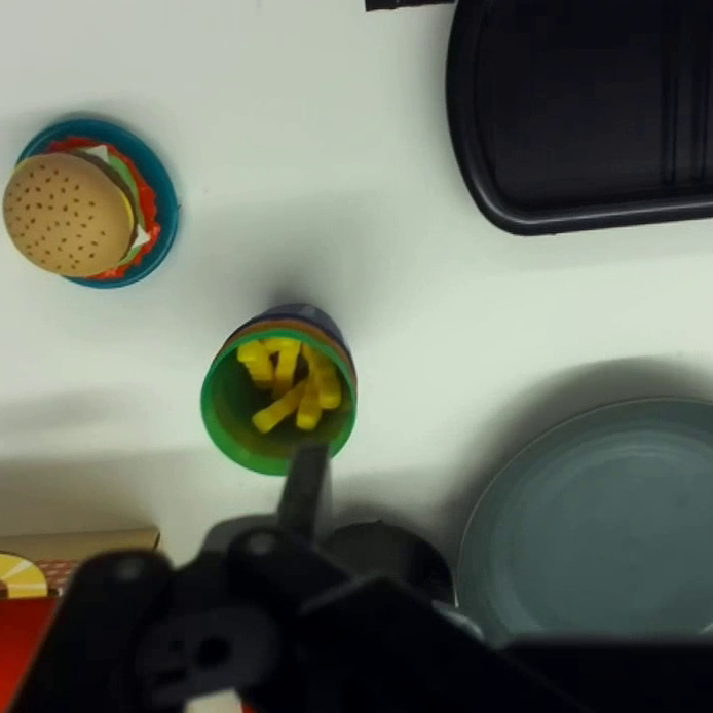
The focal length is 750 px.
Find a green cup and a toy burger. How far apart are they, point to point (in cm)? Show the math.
Green cup: pixel (297, 322), depth: about 39.3 cm
Toy burger: pixel (87, 193), depth: about 39.5 cm
Difference in the image plane: about 12.9 cm
Depth difference = 39.5 - 39.3 = 0.2 cm
Distance = sqrt(difference in the image plane^2 + depth difference^2) = sqrt(12.9^2 + 0.2^2) = 12.9 cm
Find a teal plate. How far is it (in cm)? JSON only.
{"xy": [603, 553], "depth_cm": 53.8}
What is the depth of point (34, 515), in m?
0.54
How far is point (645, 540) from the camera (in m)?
0.54
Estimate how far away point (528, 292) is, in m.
0.48
